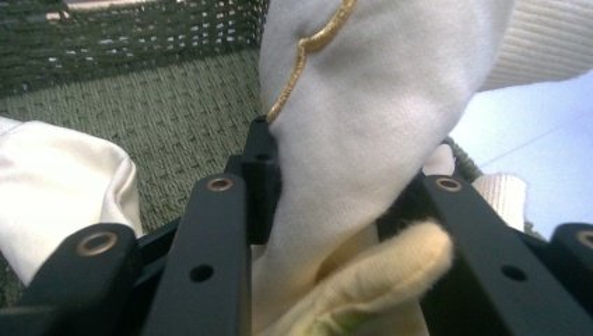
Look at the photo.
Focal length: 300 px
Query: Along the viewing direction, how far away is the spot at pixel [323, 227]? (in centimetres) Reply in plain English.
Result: The photo places the spot at pixel [323, 227] at a depth of 7.9 cm.
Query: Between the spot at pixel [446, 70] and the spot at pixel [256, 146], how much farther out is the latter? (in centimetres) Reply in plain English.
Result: The difference in camera distance, the spot at pixel [256, 146] minus the spot at pixel [446, 70], is 2.4 cm.
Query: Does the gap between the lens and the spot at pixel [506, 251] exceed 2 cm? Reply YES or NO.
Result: YES
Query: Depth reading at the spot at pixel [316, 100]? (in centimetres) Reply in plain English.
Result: The z-distance from the camera to the spot at pixel [316, 100] is 7.9 cm.
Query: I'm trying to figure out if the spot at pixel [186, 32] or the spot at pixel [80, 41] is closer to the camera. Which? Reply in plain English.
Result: Of the spot at pixel [186, 32] and the spot at pixel [80, 41], nearest the camera position is the spot at pixel [80, 41].
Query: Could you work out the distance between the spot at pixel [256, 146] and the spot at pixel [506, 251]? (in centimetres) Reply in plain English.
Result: Going straight from the spot at pixel [256, 146] to the spot at pixel [506, 251] covers 6.6 cm.
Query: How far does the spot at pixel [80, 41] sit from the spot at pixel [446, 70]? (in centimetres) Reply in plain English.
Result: Measured point to point, the spot at pixel [446, 70] and the spot at pixel [80, 41] are 30.7 cm apart.
